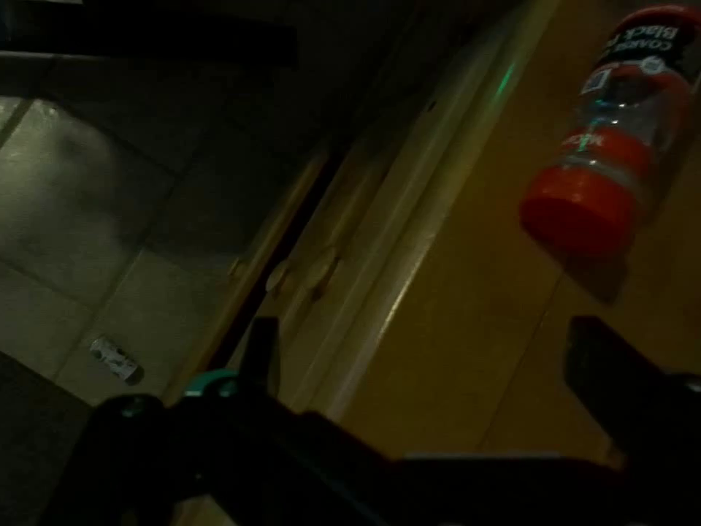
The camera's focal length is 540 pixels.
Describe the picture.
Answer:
In a dim room, a robot gripper is over a wooden surface where a clear container with a red lid lies, with wooden drawers or cabinets and a tiled floor below, on which a small white printed item lies.
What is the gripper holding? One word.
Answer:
Nothing
Find the distance between the point at x=83, y=359 and the camera.
Answer:
98.0 cm
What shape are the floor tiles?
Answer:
Square or rectangular
